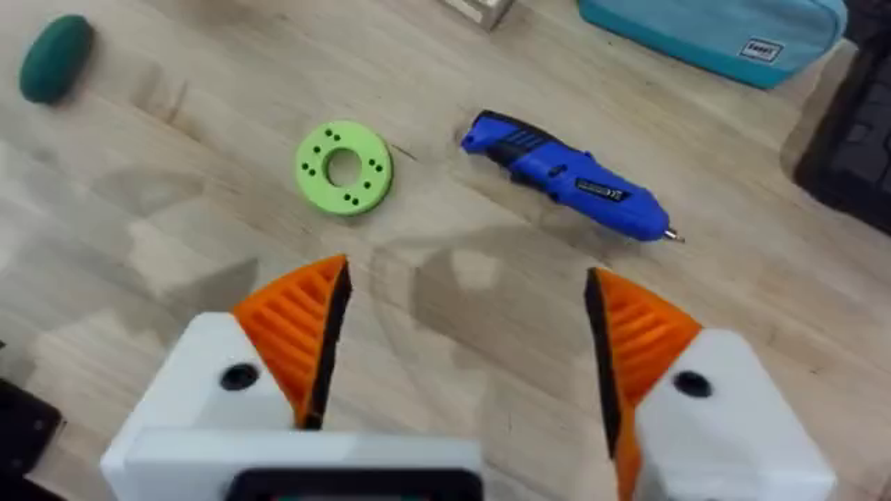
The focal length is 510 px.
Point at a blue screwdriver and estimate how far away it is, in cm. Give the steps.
Location: (565, 176)
Edges: (471, 126), (669, 225)
Size in pixels = sqrt((669 - 471)**2 + (225 - 126)**2) = 221 px
True size ~ 20.0 cm
Depth = focal length * true size / size in pixels = 510 * 20.0 / 221 = 46.2 cm
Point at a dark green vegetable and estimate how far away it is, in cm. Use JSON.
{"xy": [57, 59], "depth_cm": 46.5}
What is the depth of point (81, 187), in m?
0.492
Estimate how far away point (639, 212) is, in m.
0.456
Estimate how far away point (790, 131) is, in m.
0.502
